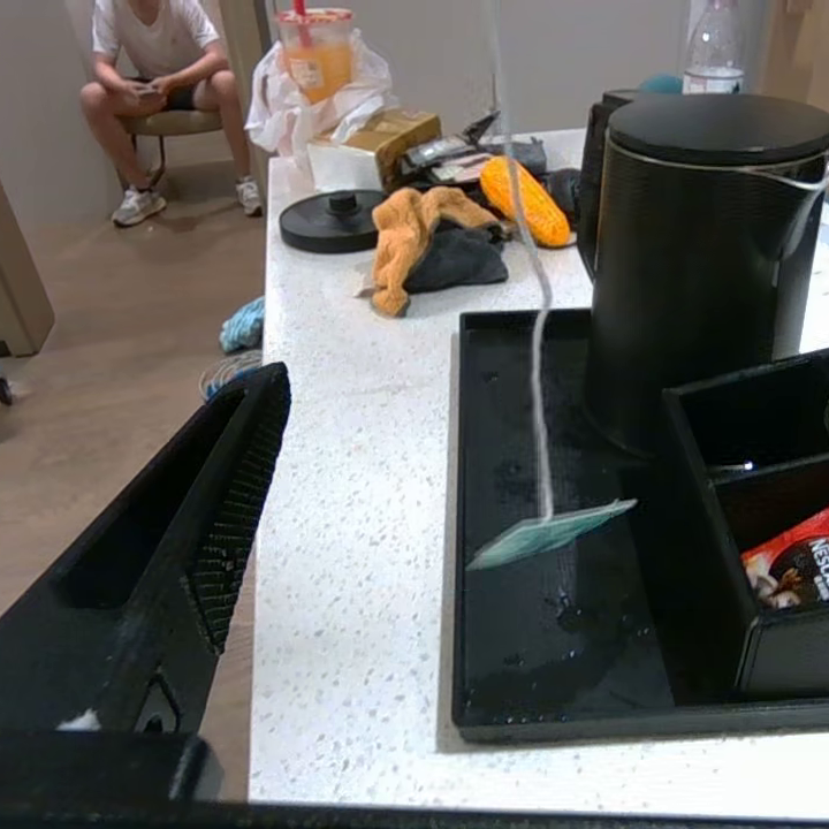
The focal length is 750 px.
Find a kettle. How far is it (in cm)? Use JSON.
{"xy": [713, 180], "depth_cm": 35.7}
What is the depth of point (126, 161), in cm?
316.3
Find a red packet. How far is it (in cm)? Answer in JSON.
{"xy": [820, 565], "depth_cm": 32.5}
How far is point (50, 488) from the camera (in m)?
1.791
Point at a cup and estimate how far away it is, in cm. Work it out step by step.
Location: (329, 50)
Edge pixels: (284, 55), (351, 55)
Size in pixels = 351 - 284 = 67 px
Actual size ≈ 7.6 cm
Depth = focal length × actual size / size in pixels = 750 × 7.6 / 67 = 85.1 cm
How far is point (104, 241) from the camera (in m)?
3.127
